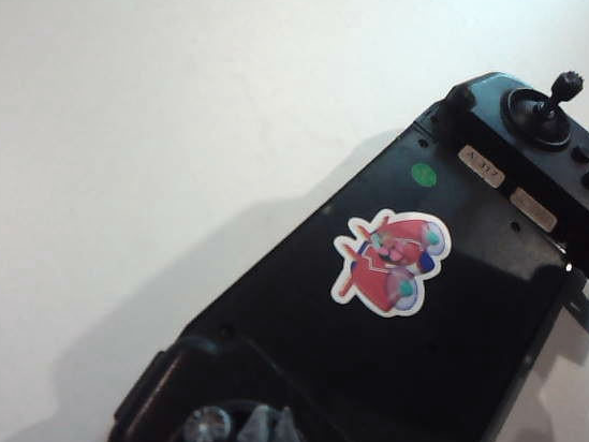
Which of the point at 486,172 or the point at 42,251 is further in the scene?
the point at 486,172

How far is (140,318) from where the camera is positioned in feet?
0.482

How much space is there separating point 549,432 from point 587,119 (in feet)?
0.613

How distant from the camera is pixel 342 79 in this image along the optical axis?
22.0cm

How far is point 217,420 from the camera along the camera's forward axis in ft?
0.340

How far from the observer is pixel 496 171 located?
0.185m

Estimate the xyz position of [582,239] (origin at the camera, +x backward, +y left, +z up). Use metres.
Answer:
(-0.182, -0.110, -0.007)

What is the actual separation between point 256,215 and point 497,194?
9.0 centimetres

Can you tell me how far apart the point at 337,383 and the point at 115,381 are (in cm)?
6.2

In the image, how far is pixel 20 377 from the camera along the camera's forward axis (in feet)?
0.429

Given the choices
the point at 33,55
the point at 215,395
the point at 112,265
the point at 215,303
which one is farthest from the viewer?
the point at 33,55

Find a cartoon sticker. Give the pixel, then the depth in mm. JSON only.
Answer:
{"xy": [388, 261], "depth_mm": 152}

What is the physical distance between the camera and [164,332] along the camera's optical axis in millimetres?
147

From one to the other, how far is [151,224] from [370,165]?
0.252 ft

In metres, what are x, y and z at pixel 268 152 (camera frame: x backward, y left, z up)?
(-0.189, 0.010, 0.026)

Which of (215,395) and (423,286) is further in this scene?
(423,286)

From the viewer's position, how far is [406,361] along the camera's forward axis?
0.136 metres

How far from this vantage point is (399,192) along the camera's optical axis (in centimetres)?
16.8
